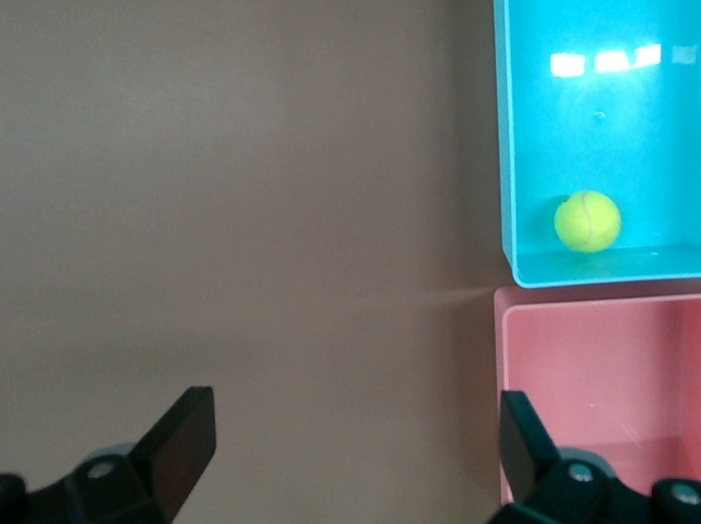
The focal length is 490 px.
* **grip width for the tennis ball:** 0.064 m
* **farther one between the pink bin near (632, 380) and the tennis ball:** The pink bin
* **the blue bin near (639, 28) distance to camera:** 0.525 m
